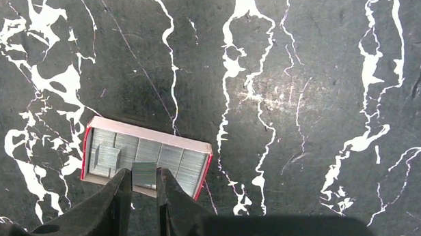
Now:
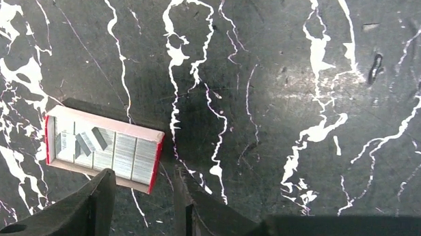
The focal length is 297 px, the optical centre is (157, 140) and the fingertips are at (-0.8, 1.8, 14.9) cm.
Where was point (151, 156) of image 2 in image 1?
[197, 168]
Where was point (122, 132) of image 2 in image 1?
[169, 144]
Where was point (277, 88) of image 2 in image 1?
[327, 100]
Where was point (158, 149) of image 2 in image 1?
[205, 160]
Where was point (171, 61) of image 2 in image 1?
[226, 73]
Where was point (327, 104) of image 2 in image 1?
[372, 116]
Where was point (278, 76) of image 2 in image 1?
[330, 89]
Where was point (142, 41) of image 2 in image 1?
[198, 51]
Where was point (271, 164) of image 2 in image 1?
[314, 173]
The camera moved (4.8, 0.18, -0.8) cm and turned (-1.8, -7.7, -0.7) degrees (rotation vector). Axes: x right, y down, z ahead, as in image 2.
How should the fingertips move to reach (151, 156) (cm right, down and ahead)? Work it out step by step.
Match in image 1: (197, 168)
Lens distortion: small
Without the rotation = (197, 168) rotated by (1.8, 7.7, 0.7) degrees = (238, 160)
Shift in x = 238 - 151 = 87 px
Pixels from centre = 238 - 157 = 81 px
Depth = (focal length * move right - pixels from centre * move ahead) / shift = (297 * 4.8 - 81 * (-0.8)) / 87 = (1425.6 - (-64.8)) / 87 = 1490.4 / 87 = 17.1 cm
Right of the camera = (x - centre x) * depth / focal length = (151 - 157) * 17.1 / 297 = -0.3 cm
Down from the camera = (y - centre y) * depth / focal length = (156 - 140) * 17.1 / 297 = 0.9 cm
Offset = (right, down, depth) - fingertips = (-0.3, 0.9, 17.1) - (-0.8, 1.8, 14.9) = (0.5, -0.9, 2.2) cm
Between the fingers? no
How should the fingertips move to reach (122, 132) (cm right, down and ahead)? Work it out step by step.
Match in image 1: (169, 144)
Lens distortion: small
Without the rotation = (169, 144) rotated by (1.8, 7.7, 0.7) degrees = (209, 135)
Shift in x = 209 - 122 = 87 px
Pixels from centre = 209 - 157 = 52 px
Depth = (focal length * move right - pixels from centre * move ahead) / shift = (297 * 4.8 - 52 * (-0.8)) / 87 = (1425.6 - (-41.6)) / 87 = 1467.2 / 87 = 16.9 cm
Right of the camera = (x - centre x) * depth / focal length = (122 - 157) * 16.9 / 297 = -2.0 cm
Down from the camera = (y - centre y) * depth / focal length = (132 - 140) * 16.9 / 297 = -0.5 cm
Offset = (right, down, depth) - fingertips = (-2.0, -0.5, 16.9) - (-0.8, 1.8, 14.9) = (-1.2, -2.3, 2.0) cm
Between the fingers? no
